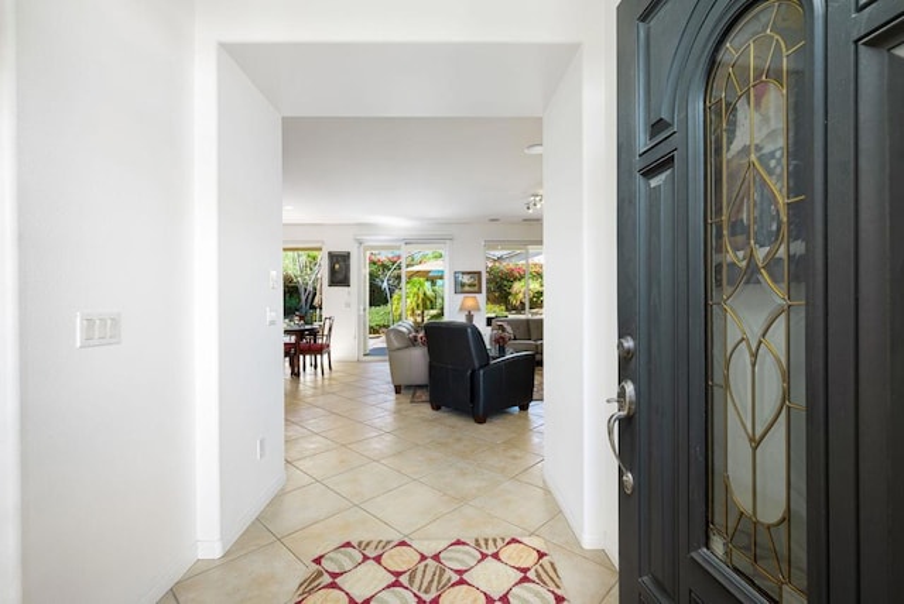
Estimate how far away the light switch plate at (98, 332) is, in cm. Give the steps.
Edges: (76, 330), (121, 330)
True size ≈ 15.0 cm
Size in pixels = 121 - 76 = 45 px
Focal length ≈ 430 px
Distance from the camera = focal length * true size / size in pixels = 430 * 15.0 / 45 = 143.3 cm
